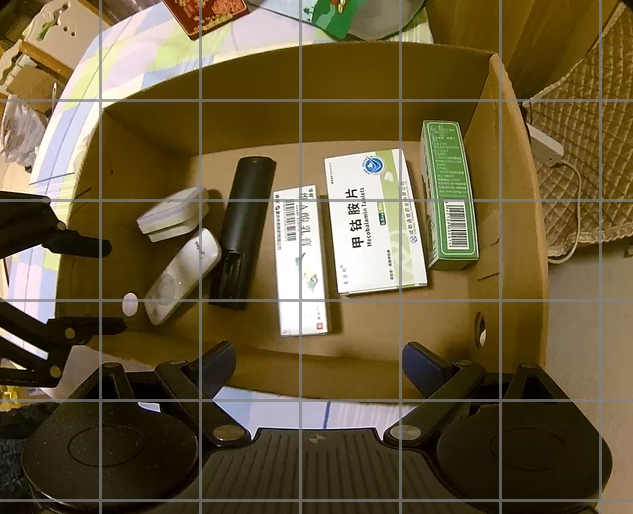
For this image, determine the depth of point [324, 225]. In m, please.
0.257 m
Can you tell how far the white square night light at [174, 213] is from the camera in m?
0.239 m
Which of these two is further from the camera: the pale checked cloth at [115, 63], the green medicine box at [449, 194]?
the pale checked cloth
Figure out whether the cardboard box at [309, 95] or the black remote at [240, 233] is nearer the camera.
the cardboard box
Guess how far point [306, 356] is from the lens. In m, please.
0.240 m
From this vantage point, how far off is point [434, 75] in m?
0.174 m
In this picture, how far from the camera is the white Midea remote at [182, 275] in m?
0.263 m
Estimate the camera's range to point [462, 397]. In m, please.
0.066 m
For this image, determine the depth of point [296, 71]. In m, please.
0.188 m
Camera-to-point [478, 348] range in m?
0.197 m
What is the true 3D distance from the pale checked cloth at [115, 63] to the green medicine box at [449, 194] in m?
0.638 m
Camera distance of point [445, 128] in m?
0.204 m
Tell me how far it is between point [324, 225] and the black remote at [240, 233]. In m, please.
0.076 m
